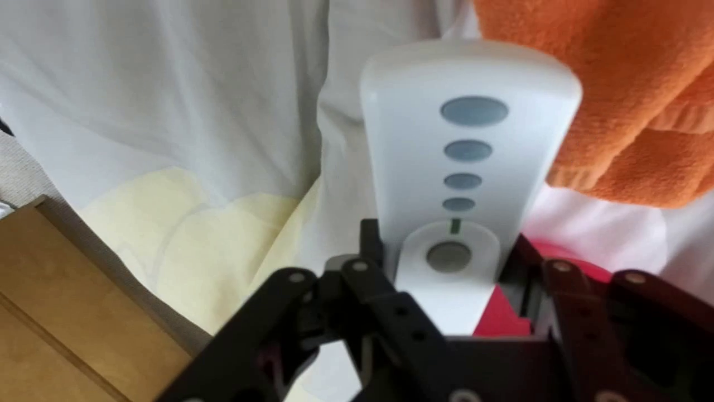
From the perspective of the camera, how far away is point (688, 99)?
16.8 cm

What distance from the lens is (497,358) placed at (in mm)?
90

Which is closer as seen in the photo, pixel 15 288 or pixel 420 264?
pixel 420 264

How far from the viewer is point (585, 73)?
15.0cm

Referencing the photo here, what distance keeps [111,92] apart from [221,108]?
0.205 ft

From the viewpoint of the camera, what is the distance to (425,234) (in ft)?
0.43

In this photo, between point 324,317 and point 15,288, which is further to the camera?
point 15,288

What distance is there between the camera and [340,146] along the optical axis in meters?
0.21

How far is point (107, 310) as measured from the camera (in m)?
1.04

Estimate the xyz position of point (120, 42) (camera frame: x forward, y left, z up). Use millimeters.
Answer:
(207, 121, 81)

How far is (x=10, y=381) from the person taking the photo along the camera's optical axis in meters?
0.80

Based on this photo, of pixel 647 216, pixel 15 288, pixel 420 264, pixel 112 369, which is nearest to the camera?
pixel 420 264

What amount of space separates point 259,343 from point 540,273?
0.280ft

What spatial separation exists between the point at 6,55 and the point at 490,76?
0.820ft

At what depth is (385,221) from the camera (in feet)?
0.44

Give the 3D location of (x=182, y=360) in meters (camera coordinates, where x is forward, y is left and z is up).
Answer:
(1.184, 0.513, -0.457)

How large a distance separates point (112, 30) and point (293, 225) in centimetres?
13.3

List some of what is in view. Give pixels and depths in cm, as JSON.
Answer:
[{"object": "white remote", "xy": [471, 127], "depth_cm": 10.5}]
